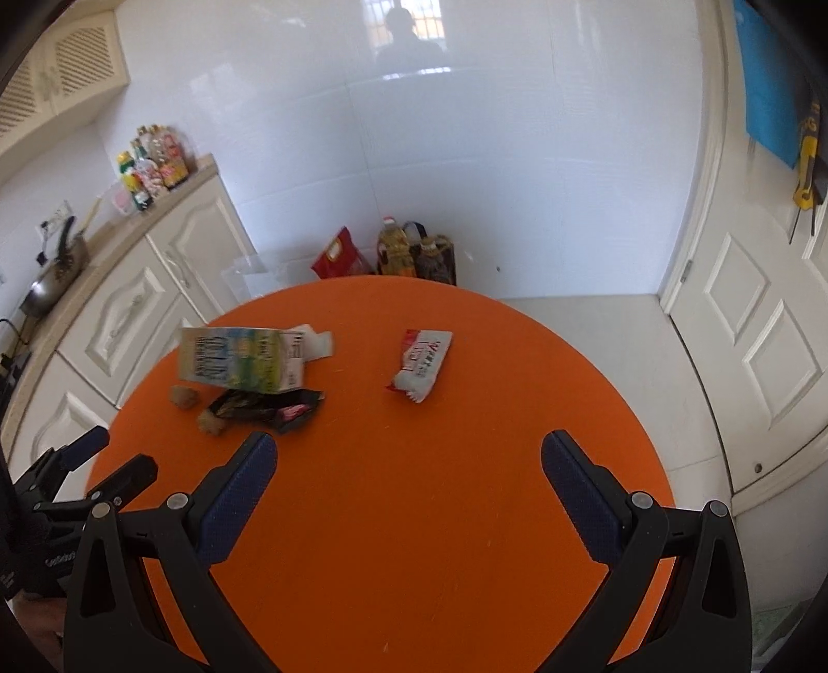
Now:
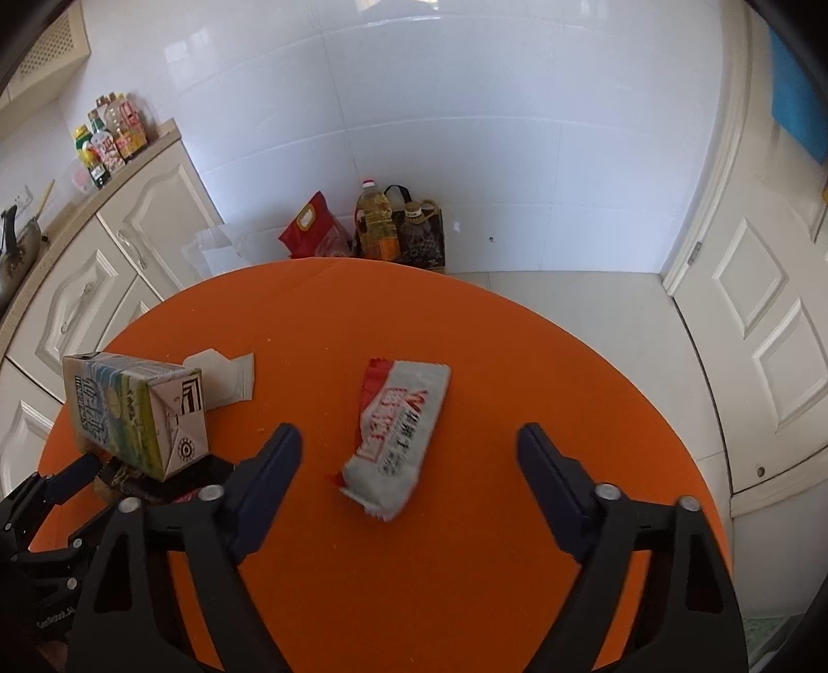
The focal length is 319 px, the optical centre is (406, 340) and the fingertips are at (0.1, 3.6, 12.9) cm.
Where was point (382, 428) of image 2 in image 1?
[416, 356]
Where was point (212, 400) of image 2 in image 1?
[307, 355]
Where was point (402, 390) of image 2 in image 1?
[426, 342]
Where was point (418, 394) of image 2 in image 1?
[434, 343]
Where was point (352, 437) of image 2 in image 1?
[398, 368]
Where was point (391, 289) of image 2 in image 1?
[418, 292]
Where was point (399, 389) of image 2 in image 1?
[424, 342]
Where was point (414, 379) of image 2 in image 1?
[432, 337]
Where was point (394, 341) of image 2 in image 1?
[423, 324]
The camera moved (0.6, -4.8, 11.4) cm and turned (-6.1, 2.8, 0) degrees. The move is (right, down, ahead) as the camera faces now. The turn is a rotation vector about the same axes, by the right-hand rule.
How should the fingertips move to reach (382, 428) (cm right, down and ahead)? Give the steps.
In image 1: (416, 356)
Lens distortion: small
Without the rotation = (416, 356) rotated by (6.1, -2.8, 0) degrees = (400, 322)
Shift in y = 322 - 428 = -106 px
Pixels from centre = 322 - 340 = -18 px
Depth = (focal length × move down - pixels from centre × move ahead) / shift = (319 × (-4.8) - (-18) × 11.4) / (-106) = (-1531.2 - (-205.2)) / (-106) = -1326 / (-106) = 12.5 cm
Right of the camera ≈ -0.9 cm
Down from the camera ≈ 3.6 cm
From the fingertips = (right, down, depth) - fingertips = (-0.9, 3.6, 12.5) - (0.1, 3.6, 12.9) = (-1.0, 0.0, -0.4) cm
Is that point where the fingertips would close? yes
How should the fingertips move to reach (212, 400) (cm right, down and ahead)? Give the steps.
In image 1: (307, 355)
Lens distortion: too large to triangulate
Depth by eye ≈ 15.1 cm
Right of the camera ≈ -10.7 cm
Down from the camera ≈ 3.3 cm
From the fingertips = (right, down, depth) - fingertips = (-10.7, 3.3, 15.1) - (0.1, 3.6, 12.9) = (-10.8, -0.3, 2.2) cm
Is that point where the fingertips would close? no
